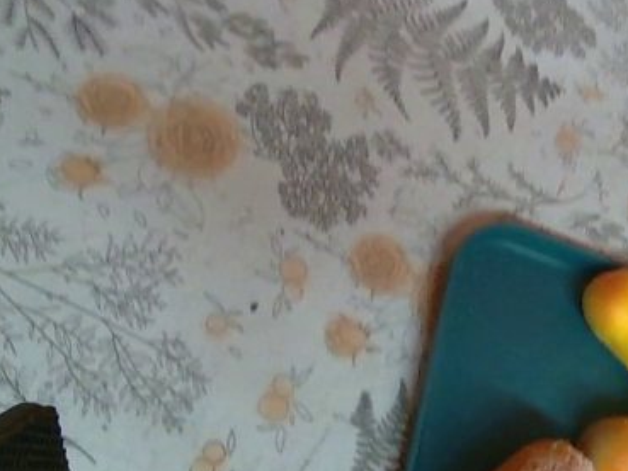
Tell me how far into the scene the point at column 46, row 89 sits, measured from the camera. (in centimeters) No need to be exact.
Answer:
31 centimeters from the camera.
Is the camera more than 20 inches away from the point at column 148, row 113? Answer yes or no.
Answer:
No.
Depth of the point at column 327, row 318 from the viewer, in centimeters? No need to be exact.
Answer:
30 centimeters, roughly.
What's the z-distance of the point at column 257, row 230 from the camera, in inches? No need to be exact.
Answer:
The point at column 257, row 230 sits about 12 inches away.
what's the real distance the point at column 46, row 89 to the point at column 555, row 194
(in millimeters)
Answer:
Around 264 millimeters.
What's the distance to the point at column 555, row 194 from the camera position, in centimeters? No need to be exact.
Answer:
I'd estimate 36 centimeters.
